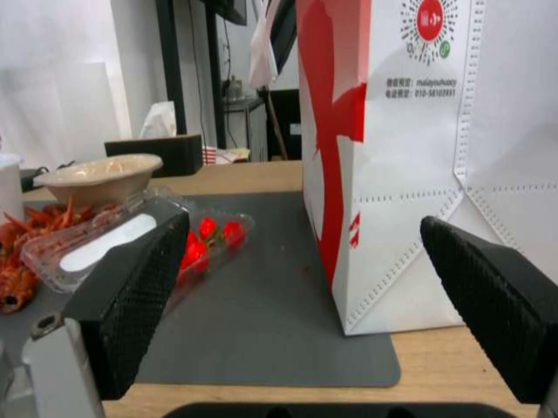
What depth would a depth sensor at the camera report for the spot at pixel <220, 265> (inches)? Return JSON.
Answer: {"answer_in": 14.4}
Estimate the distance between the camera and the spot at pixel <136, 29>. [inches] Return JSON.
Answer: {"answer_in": 33.6}
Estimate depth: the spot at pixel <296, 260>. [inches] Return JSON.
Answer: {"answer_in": 14.5}
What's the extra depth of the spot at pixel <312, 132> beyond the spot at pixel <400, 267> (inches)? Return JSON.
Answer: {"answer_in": 3.1}
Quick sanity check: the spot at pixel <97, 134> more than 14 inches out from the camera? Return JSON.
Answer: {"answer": true}
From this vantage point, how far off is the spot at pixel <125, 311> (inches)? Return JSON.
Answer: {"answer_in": 3.1}
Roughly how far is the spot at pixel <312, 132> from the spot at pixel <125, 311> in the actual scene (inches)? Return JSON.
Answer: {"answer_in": 10.4}
